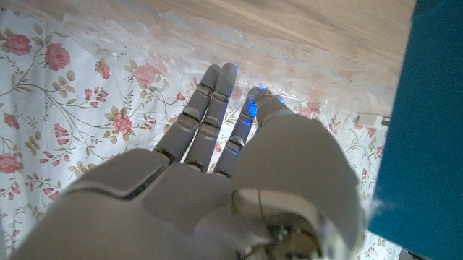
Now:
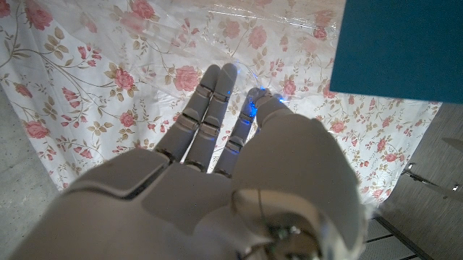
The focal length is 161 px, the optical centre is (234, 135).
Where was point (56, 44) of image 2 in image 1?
[64, 84]
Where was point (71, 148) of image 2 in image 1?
[40, 188]
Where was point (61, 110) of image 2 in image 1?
[45, 146]
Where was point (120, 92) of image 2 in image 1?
[115, 135]
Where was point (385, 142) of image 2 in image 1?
hidden
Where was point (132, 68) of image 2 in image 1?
[134, 114]
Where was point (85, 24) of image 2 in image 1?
[98, 71]
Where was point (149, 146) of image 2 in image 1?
hidden
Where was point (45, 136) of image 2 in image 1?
[16, 171]
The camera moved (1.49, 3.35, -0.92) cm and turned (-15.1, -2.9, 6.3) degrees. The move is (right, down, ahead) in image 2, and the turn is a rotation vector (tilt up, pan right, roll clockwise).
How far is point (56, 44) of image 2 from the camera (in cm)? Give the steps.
Same point in image 1: (64, 84)
Lens distortion: small, but non-square pixels can throw off triangulation
Estimated depth ~ 44.0 cm
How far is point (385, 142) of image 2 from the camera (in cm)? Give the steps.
Same point in image 1: hidden, so can't triangulate
Estimated depth ~ 85.0 cm
